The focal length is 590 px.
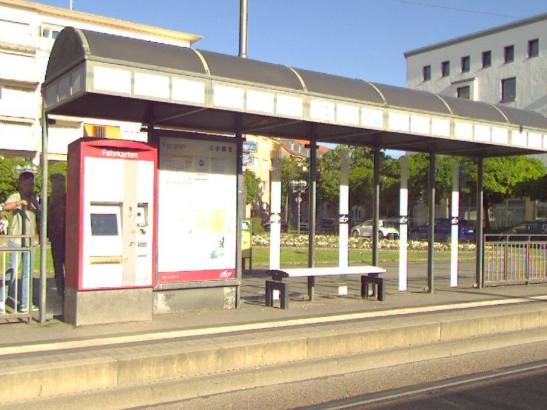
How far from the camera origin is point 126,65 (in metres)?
5.51

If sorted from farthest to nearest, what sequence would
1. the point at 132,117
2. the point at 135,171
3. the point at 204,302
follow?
1. the point at 204,302
2. the point at 132,117
3. the point at 135,171

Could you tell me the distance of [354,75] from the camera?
788cm

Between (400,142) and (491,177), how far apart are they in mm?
34705

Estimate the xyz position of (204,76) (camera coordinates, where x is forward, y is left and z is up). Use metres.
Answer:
(6.03, 0.72, 1.27)

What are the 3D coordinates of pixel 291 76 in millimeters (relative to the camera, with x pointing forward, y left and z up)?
(6823, -183, 1406)

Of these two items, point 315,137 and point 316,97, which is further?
point 315,137

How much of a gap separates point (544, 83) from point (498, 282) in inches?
1820

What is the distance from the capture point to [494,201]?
5556 centimetres

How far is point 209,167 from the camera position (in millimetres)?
7535

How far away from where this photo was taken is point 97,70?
5.26 meters

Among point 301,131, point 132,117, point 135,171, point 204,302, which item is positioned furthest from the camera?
point 301,131

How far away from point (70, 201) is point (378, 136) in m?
5.17

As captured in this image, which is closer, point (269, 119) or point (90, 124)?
point (90, 124)

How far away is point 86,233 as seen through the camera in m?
6.08

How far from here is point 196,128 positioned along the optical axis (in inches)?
291

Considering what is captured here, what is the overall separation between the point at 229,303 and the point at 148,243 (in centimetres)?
165

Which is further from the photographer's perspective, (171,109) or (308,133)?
(308,133)

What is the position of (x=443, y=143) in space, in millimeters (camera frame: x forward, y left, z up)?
(10579, -2854, 1005)

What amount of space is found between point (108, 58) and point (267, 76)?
189 centimetres

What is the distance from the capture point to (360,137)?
9386 millimetres

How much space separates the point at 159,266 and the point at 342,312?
7.37 feet

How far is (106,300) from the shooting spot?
6.23 metres
